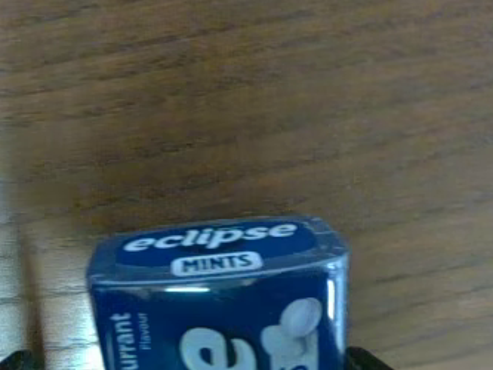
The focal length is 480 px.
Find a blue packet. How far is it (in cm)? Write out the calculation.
Pixel: (218, 293)
Edges: (101, 347), (344, 347)
Apparent size = 344 - 101 = 243 px
Physical size ~ 3.7 cm
Distance = focal length * physical size / apparent size = 480 * 3.7 / 243 = 7.3 cm
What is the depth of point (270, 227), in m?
0.081
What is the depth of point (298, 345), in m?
0.072
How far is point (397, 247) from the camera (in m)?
0.091
